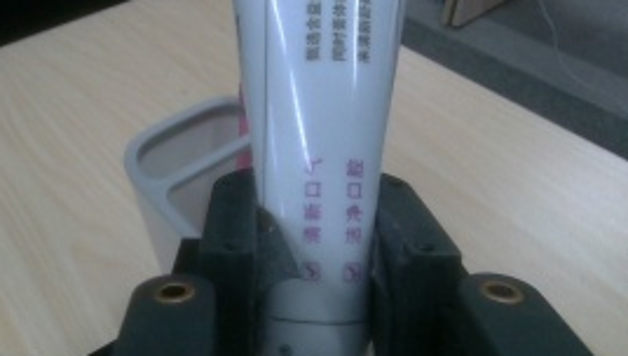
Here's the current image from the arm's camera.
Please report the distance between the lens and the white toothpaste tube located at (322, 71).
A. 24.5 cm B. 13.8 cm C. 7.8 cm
C
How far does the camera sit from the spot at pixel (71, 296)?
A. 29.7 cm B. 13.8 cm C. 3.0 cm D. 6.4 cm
A
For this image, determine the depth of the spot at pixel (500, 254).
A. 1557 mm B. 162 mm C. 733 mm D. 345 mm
D
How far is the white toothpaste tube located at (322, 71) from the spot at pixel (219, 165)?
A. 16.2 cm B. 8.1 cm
A
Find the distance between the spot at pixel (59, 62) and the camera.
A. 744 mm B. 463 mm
B
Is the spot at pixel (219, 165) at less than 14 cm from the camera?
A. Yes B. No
B
